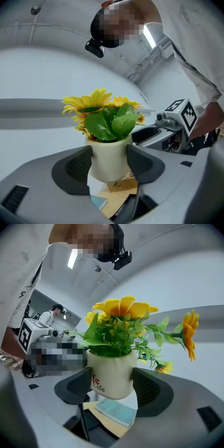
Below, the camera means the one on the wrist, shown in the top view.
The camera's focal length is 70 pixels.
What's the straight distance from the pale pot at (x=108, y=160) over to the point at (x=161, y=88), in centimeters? 312.7 centimeters
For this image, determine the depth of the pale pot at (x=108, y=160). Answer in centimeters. 8.5 centimeters
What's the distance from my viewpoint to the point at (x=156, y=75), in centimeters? 234.2 centimeters
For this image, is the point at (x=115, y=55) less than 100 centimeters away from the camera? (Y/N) N
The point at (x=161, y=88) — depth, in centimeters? 226.3 centimeters
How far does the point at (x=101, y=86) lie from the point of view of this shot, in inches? 32.3 inches
